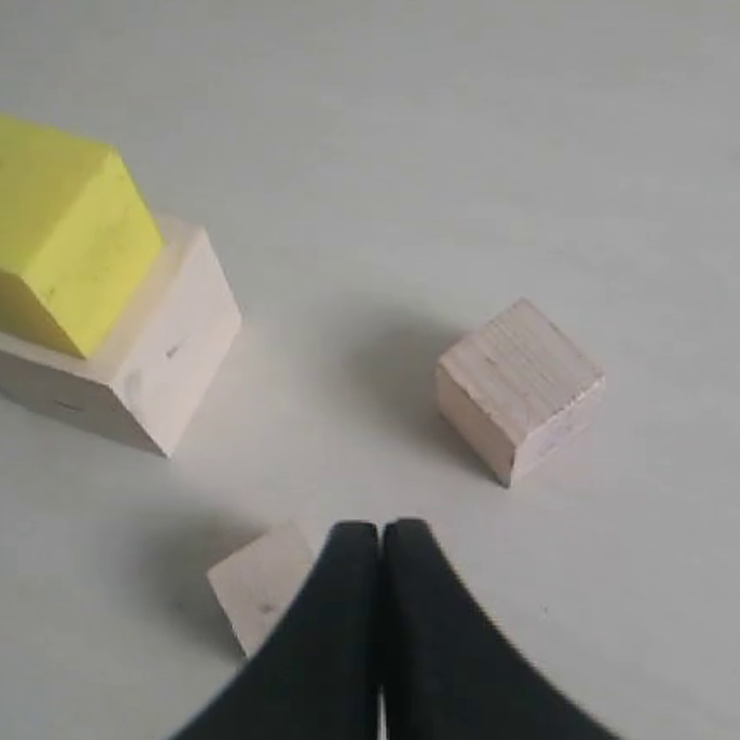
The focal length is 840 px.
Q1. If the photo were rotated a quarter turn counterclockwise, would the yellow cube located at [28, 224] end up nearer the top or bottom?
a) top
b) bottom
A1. b

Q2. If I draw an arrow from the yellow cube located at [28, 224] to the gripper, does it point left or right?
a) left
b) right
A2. b

